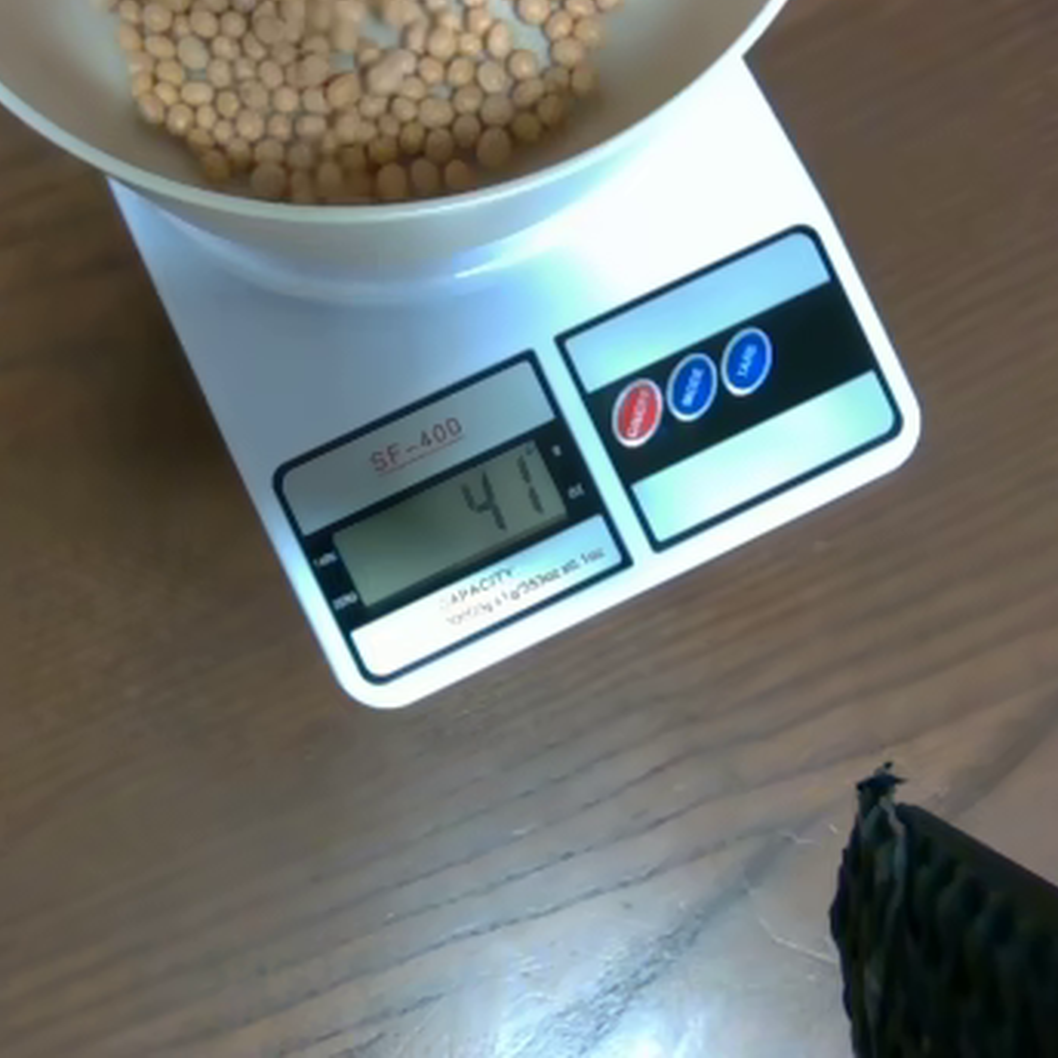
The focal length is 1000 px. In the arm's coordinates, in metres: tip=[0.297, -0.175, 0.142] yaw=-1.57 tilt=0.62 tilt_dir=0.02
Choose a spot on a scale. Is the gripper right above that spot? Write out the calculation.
Scale: at (770, 490)
Spot straight below the gripper: (411, 746)
Offset right in the image ≈ 0.083 m
Offset up in the image ≈ 0.061 m
Image right, in the arm's axes = (cos(yaw), sin(yaw)) = (cos(-1.57), sin(-1.57)) = (0.001, -1.000)
Image up, in the arm's axes = (-sin(yaw), cos(yaw)) = (1.000, 0.001)
Move = offset right · image right + offset up · image up = 0.083 · (0.001, -1.000) + 0.061 · (1.000, 0.001) = (0.061, -0.083) m
New position = tip + move = (0.297, -0.175) + (0.061, -0.083) = (0.358, -0.258) m
Length of the move = √(0.061² + (-0.083)²) = 0.103 m
Lined up (within 0.02 m)? 0.103 ≥ 0.02, so no
